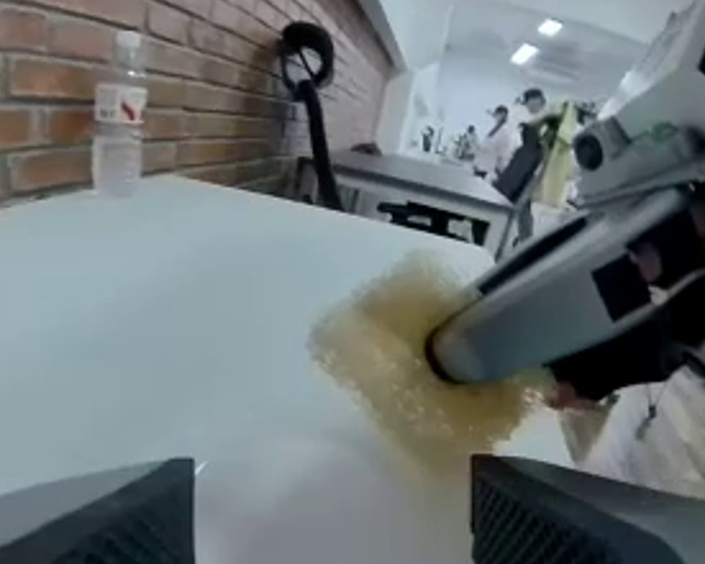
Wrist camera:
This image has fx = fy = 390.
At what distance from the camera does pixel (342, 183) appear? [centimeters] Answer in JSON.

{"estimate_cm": 142.1}

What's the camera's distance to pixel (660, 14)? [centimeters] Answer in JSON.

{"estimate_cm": 224.2}

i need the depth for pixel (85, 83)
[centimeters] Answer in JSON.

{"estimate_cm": 44.0}

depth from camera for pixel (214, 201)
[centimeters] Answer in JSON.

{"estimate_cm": 56.8}

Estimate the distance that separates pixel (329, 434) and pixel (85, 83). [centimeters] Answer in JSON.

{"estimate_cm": 56.5}

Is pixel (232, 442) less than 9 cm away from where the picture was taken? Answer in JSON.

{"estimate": false}

